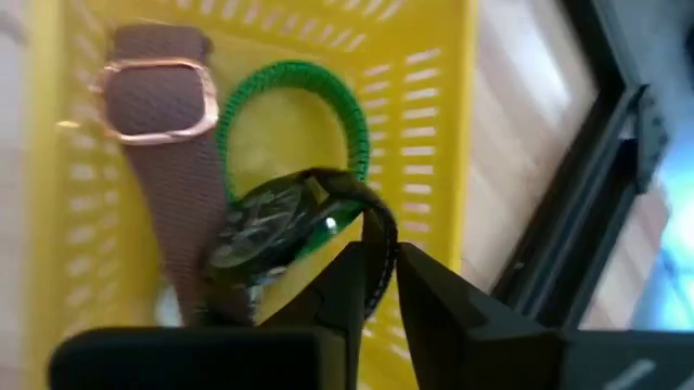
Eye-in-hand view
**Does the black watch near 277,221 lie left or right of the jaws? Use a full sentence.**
Horizontally, the black watch near 277,221 is offset from the gripper to the left.

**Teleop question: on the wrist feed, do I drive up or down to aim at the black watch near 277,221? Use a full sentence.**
Judging by the wrist camera, the tool tip reaches alignment with the black watch near 277,221 by moving up.

